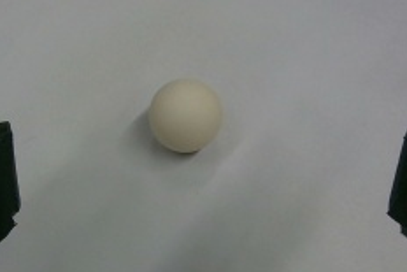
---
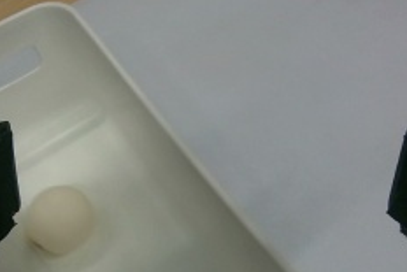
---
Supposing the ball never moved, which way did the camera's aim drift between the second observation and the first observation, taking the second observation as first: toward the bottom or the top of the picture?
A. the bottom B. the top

A

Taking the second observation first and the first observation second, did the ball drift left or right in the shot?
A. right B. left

A

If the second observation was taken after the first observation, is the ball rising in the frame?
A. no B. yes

A

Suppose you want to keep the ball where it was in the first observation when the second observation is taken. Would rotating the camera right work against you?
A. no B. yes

B

